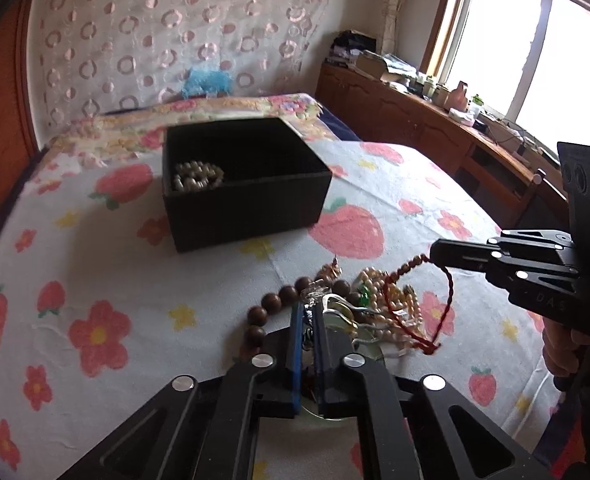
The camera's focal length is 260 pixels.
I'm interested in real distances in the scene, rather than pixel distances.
The distance from point 493,248 to point 317,66 is 2323 mm.
The distance from point 400,170 to point 355,255 is 213 mm.
The distance from point 445,68 to point 499,95 is 517 mm.
The depth of point 355,255 is 218 mm.
Measured from the camera, point 400,170 is 358 mm away.
The distance from the camera to point 499,95 comes out to 1117 mm.
Of the pair point 317,66 and point 136,305, the one farther out is point 317,66.
